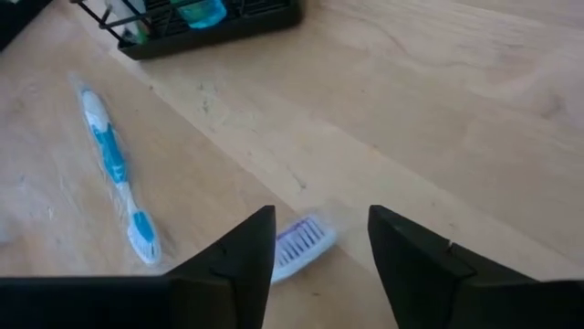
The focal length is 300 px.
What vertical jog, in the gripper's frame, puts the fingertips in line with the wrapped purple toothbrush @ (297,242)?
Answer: 2.2cm down
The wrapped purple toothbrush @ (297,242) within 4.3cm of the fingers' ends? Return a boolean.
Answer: True
